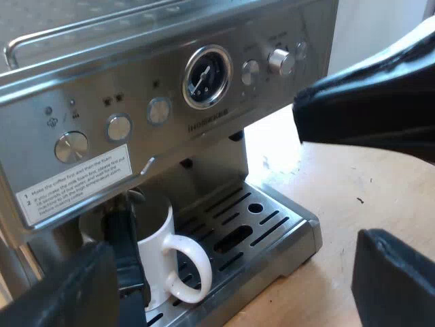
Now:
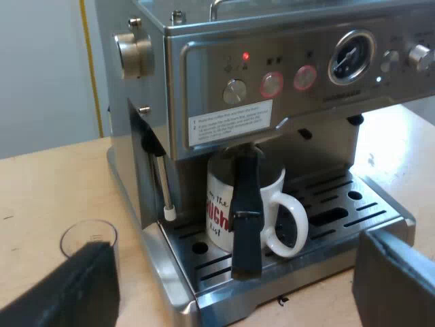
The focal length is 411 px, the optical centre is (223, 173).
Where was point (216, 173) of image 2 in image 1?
[90, 232]
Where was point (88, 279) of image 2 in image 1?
on the gripper
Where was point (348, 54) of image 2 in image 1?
[203, 74]
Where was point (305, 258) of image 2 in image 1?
[217, 295]
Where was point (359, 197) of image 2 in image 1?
[260, 208]
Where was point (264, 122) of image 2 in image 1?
[125, 170]
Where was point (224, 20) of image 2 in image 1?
[29, 66]
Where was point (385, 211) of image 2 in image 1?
[288, 217]
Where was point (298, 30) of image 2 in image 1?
[133, 59]
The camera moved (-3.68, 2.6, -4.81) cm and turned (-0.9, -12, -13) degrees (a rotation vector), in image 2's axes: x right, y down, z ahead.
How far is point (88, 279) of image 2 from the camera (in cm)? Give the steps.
Same point in image 1: it moves with the camera, so can't triangulate
Depth by eye ≈ 9.7 cm
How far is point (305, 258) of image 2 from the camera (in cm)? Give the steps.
Same point in image 1: (217, 295)
Lens distortion: small
Corrected for the turn = (217, 295) rotated by (0.9, 12, 13) degrees = (276, 295)
Parallax in y = 295 − 258 = 37 px
Pixels from centre = 295 − 173 = 122 px
Depth = (focal length × move down − pixels from centre × move ahead) ÷ parallax = (411 × 2.6 − 122 × (-4.81)) ÷ 37 = (1068.6 − (-586.82)) ÷ 37 = 1655.42 ÷ 37 = 44.7 cm
